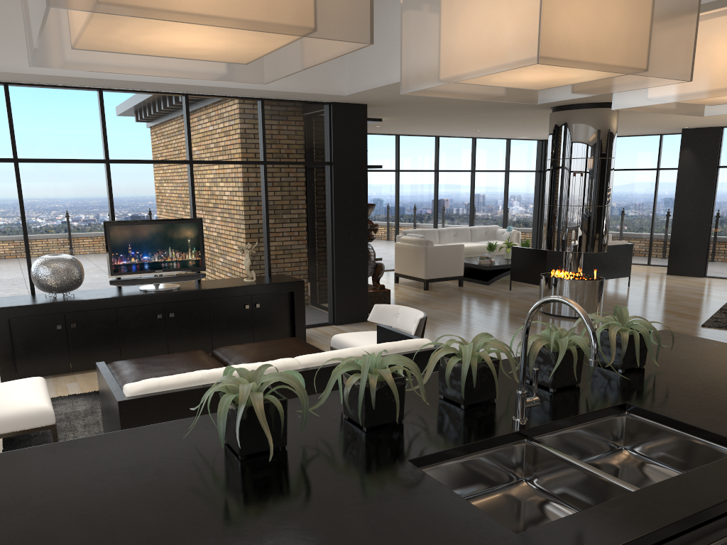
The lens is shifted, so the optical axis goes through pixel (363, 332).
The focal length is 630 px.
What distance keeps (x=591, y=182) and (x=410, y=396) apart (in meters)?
6.69

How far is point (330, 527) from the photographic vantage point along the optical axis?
4.45 ft

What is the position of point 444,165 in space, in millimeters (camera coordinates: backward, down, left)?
(-13333, -3551, -1729)

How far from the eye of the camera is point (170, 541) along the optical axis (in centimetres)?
131

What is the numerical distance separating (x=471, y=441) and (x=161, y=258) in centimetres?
536

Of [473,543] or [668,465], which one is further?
[668,465]

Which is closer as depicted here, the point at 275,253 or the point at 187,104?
the point at 187,104

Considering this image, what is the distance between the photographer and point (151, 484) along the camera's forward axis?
61.4 inches

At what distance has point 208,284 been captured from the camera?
22.2 feet

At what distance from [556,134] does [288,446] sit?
294 inches

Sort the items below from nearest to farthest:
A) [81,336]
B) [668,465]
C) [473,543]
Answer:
[473,543] → [668,465] → [81,336]

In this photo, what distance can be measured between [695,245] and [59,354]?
435 inches

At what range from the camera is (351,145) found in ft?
25.3

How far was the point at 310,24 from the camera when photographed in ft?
3.57

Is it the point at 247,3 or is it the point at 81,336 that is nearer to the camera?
the point at 247,3

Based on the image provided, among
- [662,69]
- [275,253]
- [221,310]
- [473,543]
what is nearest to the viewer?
[473,543]

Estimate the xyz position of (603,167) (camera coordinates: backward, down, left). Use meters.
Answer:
(-7.87, -2.07, -3.01)

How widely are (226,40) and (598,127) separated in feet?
24.6

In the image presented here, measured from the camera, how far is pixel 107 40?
4.05 feet

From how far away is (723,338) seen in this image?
7287mm

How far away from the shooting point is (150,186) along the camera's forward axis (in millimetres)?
6734

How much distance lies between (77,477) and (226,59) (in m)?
1.09

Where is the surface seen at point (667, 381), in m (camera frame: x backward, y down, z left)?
(-2.33, 0.18, -1.13)
